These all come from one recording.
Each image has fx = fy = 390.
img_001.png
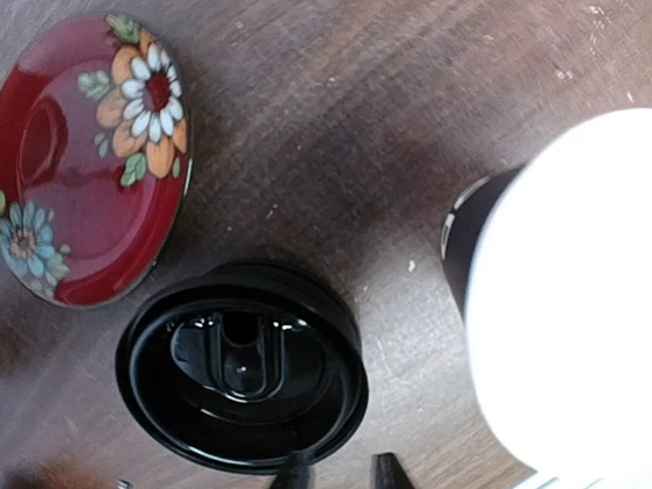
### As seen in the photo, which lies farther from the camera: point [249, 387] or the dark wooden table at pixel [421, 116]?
the dark wooden table at pixel [421, 116]

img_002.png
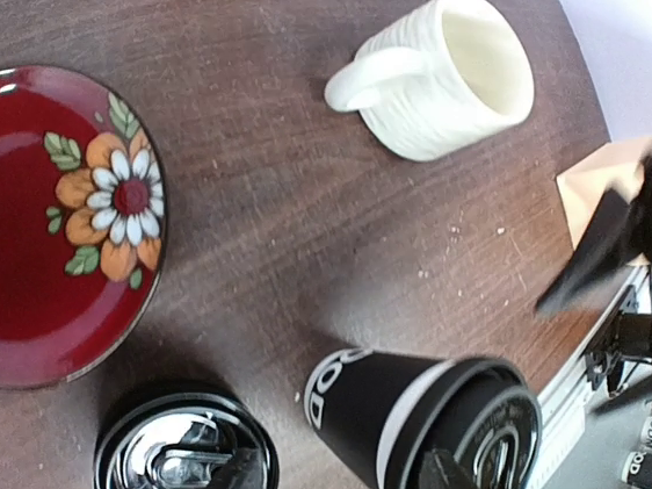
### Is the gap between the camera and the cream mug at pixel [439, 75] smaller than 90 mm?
nope

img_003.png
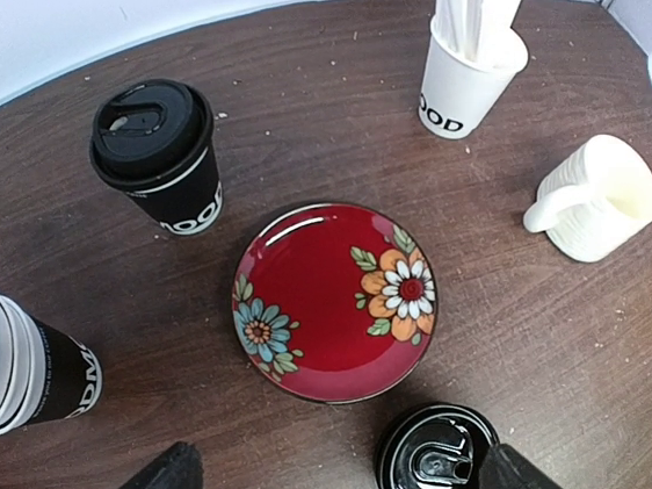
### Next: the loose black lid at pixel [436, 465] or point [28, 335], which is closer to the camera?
point [28, 335]

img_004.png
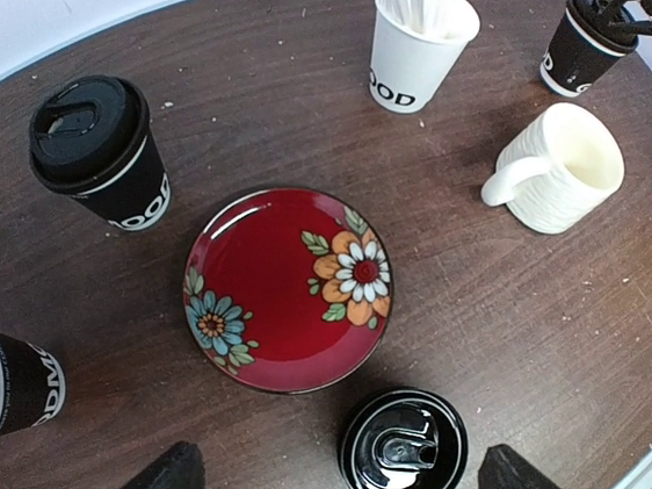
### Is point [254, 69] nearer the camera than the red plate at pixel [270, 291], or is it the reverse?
the red plate at pixel [270, 291]

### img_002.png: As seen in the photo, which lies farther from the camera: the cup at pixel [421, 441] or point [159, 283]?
point [159, 283]

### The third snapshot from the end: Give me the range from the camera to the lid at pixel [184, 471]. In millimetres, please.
158 mm

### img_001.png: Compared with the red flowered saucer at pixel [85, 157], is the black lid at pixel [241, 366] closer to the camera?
yep

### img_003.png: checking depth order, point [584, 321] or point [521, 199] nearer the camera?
point [584, 321]

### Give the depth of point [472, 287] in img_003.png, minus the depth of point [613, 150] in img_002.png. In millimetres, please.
-74 mm

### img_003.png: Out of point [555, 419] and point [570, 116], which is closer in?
point [555, 419]

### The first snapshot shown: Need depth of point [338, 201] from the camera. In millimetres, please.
177 mm

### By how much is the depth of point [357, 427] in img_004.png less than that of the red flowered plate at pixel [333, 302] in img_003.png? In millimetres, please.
77 mm

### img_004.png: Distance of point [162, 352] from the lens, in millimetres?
278 mm

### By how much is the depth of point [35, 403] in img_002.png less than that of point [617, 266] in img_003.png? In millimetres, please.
177 mm

